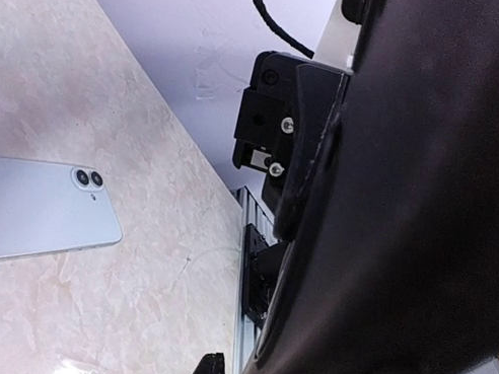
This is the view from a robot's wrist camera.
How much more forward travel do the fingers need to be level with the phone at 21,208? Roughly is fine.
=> 4in.
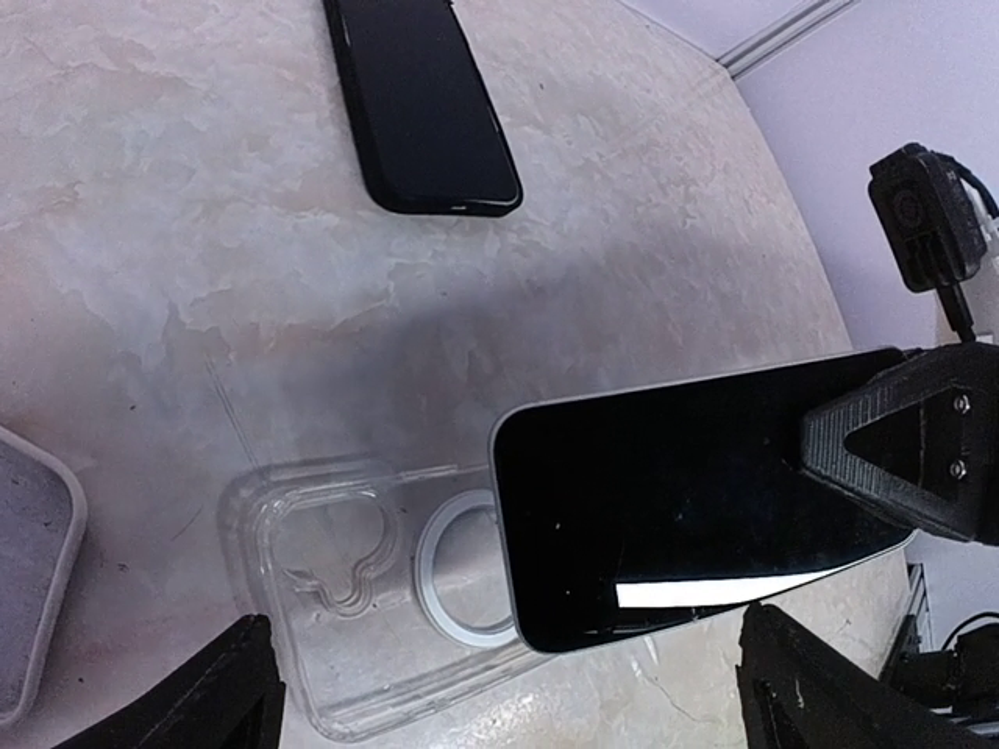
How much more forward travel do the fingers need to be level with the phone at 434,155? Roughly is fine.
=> 7in.
